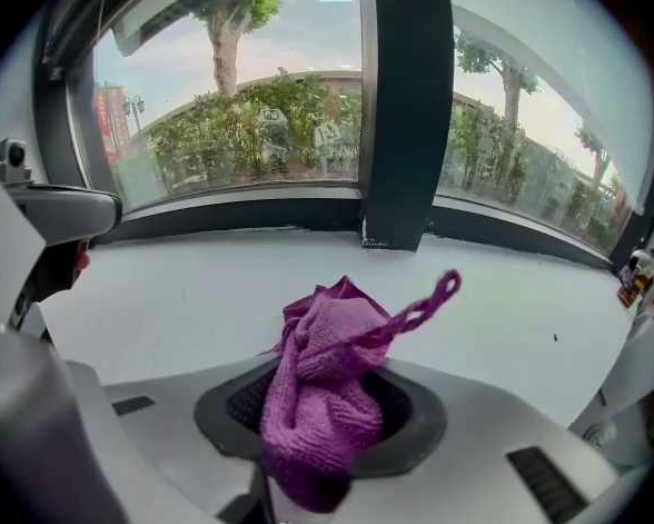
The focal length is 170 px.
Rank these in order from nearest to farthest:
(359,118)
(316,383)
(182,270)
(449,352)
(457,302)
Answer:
(316,383), (449,352), (457,302), (182,270), (359,118)

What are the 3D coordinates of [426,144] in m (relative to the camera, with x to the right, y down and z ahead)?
(0.099, -0.117, 0.134)

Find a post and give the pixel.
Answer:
[402,112]

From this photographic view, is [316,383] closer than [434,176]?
Yes

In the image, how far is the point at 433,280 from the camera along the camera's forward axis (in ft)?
0.575

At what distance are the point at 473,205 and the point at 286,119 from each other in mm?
367

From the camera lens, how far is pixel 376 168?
15.6 centimetres

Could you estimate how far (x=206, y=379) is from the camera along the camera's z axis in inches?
2.18

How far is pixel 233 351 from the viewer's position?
4.60 inches

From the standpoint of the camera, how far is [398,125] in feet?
0.418

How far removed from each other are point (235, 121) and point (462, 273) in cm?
43.3

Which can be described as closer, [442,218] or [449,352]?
[449,352]

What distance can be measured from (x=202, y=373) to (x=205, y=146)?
0.388 m

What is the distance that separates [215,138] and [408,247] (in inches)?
15.34

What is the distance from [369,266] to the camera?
0.637ft

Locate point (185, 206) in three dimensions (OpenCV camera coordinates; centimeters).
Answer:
(-25.3, -10.1, 23.9)

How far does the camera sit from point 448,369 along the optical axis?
10.2 cm

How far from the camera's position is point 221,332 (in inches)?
5.07
